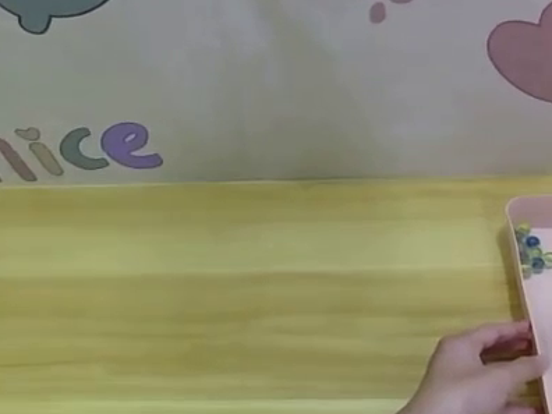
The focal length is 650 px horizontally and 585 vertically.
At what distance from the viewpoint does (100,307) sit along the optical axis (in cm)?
56.7

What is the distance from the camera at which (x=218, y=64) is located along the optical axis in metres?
0.563

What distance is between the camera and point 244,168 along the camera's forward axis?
0.667 meters

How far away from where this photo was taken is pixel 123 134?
0.643 metres

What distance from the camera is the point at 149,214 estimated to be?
65.1 cm

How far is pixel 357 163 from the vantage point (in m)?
0.657

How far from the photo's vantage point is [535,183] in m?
0.643

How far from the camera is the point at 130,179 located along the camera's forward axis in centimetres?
69.2

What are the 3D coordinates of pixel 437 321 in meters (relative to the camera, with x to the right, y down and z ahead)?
(0.133, 0.104, 0.519)

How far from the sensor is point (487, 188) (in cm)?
64.5

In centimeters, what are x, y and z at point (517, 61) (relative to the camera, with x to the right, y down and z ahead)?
(21.1, -14.1, 54.6)

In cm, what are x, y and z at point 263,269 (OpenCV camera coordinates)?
(-1.0, 6.2, 57.9)
